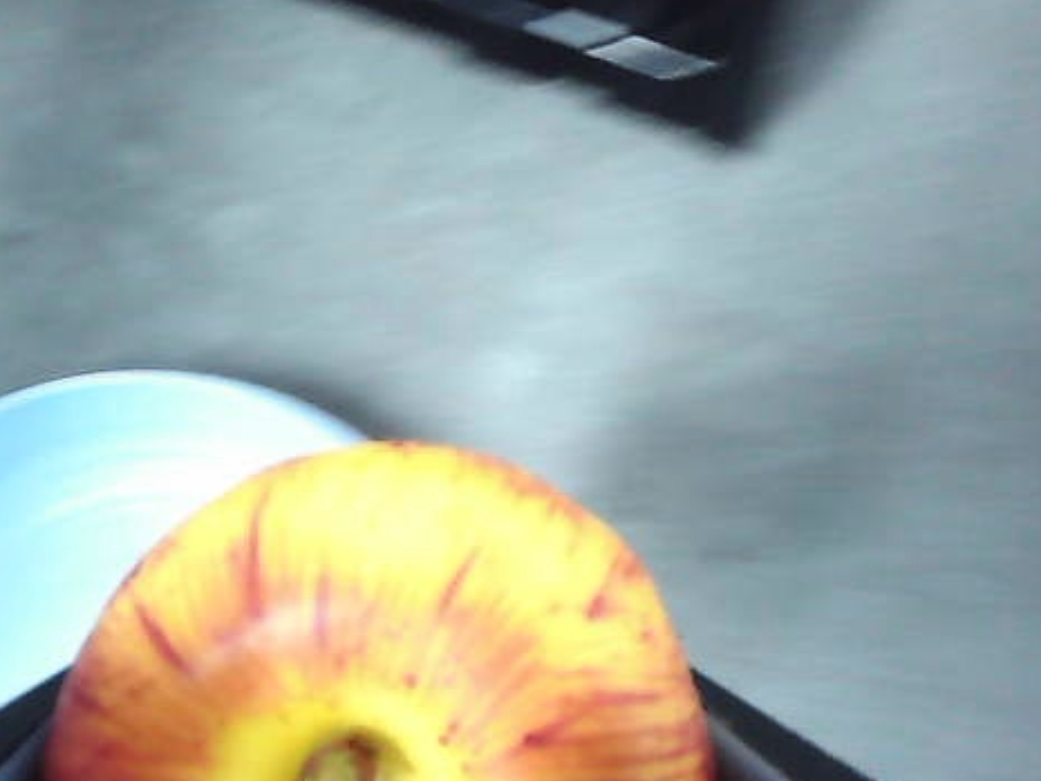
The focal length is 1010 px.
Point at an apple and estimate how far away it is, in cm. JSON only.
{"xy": [383, 706], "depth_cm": 9.1}
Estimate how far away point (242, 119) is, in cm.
29.8
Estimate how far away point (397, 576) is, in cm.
9.3
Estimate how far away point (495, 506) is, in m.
0.098
